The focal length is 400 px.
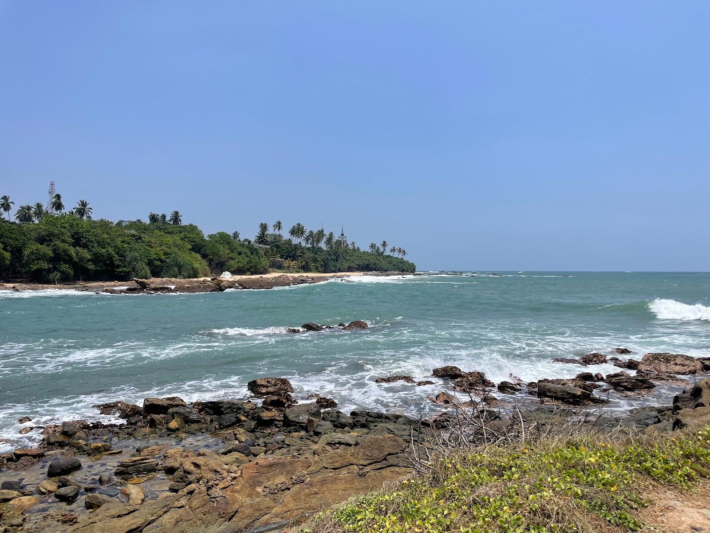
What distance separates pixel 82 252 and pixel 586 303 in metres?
61.9

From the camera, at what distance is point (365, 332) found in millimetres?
22016

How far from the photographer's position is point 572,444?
16.0 ft

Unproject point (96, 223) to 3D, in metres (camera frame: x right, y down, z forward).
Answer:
(-40.59, -6.74, 62.44)

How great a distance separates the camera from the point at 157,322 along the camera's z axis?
81.5 ft

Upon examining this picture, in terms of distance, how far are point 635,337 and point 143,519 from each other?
22.9 metres

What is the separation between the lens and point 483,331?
21.9 metres

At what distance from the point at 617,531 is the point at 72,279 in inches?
2710

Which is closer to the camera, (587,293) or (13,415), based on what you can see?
(13,415)

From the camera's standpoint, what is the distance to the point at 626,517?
11.4ft

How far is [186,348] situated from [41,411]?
24.1 ft

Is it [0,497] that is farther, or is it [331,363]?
[331,363]

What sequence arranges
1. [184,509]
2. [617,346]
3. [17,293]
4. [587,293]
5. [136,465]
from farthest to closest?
[587,293] → [17,293] → [617,346] → [136,465] → [184,509]

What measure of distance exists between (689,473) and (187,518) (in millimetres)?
5864

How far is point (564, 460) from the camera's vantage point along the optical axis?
4.37m

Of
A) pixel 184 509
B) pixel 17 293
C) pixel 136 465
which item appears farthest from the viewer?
pixel 17 293

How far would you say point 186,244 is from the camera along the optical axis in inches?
3063

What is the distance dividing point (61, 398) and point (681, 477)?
1334cm

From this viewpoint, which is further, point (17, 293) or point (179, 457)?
point (17, 293)

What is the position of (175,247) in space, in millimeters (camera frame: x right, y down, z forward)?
(-32608, -3418, 71938)

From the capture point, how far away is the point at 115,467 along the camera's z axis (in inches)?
281

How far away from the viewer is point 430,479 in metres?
4.51

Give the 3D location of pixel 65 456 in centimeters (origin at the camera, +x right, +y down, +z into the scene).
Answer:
(-545, 357, 748)
